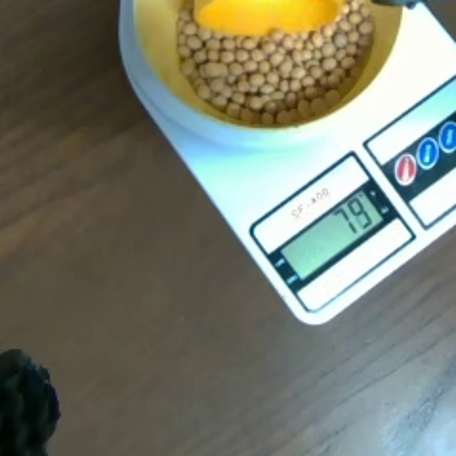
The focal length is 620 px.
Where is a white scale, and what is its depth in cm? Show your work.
Position in the image: (334, 205)
Opposite edges: (219, 208), (454, 42)
Span in the image = √((454 − 219)² + (208 − 42)²) = 288 px
Actual span ≈ 15.0 cm
Depth = focal length × actual span / span in the image = 620 × 15.0 / 288 = 32.3 cm
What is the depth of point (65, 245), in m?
0.336
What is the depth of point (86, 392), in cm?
32.4
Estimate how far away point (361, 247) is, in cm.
31.6
